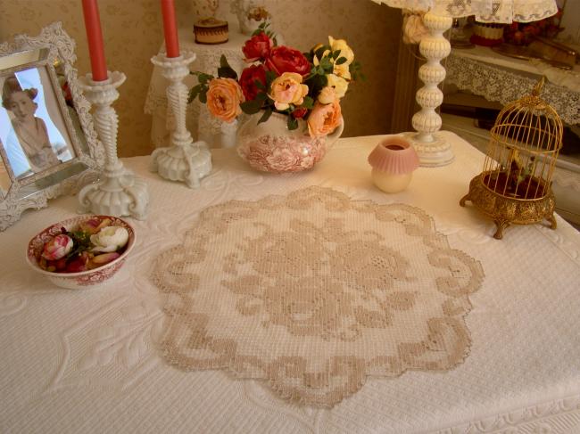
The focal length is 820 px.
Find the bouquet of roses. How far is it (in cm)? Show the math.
Location: (283, 83)
Edges: (192, 88), (360, 76)
Size in pixels = sqrt((360 - 192)**2 + (88 - 76)**2) = 168 px
Real size ~ 26.1 cm
Distance from the camera = focal length * real size / size in pixels = 820 * 26.1 / 168 = 127.4 cm
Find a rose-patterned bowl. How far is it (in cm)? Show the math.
Location: (81, 275)
Edges: (26, 258), (130, 250)
Size in pixels = sqrt((130 - 26)**2 + (258 - 250)**2) = 104 px
Real size ~ 14.3 cm
Distance from the camera = focal length * real size / size in pixels = 820 * 14.3 / 104 = 112.8 cm
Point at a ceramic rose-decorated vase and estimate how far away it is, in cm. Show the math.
Location: (281, 144)
Edges: (237, 142), (329, 147)
Size in pixels = sqrt((329 - 237)**2 + (147 - 142)**2) = 92 px
Real size ~ 15.0 cm
Distance from the camera = focal length * real size / size in pixels = 820 * 15.0 / 92 = 133.7 cm
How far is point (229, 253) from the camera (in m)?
1.200
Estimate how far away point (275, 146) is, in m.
1.328
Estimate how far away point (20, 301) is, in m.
1.108
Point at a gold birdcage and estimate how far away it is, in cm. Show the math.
Location: (520, 165)
Edges: (501, 238), (542, 79)
Size in pixels = sqrt((542 - 501)**2 + (238 - 79)**2) = 164 px
Real size ~ 25.4 cm
Distance from the camera = focal length * real size / size in pixels = 820 * 25.4 / 164 = 127.0 cm
